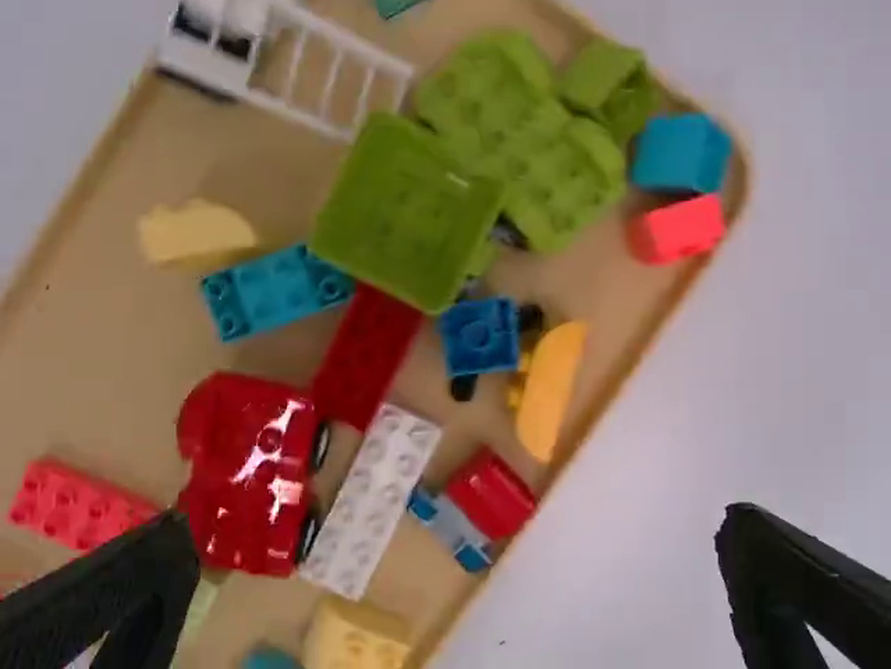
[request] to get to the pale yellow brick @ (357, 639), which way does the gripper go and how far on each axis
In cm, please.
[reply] left by 4.9; down by 17.2; forward by 10.0
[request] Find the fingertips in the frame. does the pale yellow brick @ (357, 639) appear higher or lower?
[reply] lower
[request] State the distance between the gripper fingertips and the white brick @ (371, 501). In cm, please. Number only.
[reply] 17.7
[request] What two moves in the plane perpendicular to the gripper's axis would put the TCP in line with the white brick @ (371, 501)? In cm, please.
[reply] left by 4.2; down by 11.2
